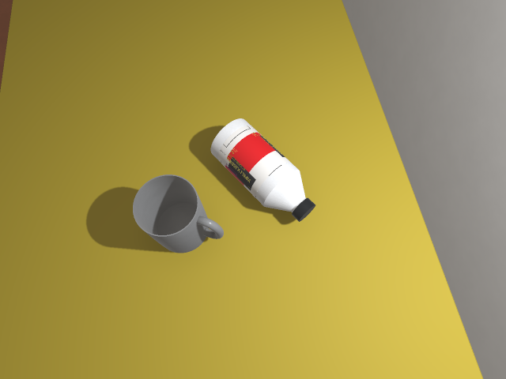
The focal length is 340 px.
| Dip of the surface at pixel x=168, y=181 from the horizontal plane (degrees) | 90 |
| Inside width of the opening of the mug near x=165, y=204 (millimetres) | 70 |
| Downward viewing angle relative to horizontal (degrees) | 68 |
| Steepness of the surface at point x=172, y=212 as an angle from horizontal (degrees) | 0 |
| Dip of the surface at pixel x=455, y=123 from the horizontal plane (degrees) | 90 |
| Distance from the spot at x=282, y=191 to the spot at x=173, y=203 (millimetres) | 154 |
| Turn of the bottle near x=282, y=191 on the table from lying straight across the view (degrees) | 47 |
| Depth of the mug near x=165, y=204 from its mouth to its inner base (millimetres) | 89 |
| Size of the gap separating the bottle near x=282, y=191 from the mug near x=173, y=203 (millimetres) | 58 |
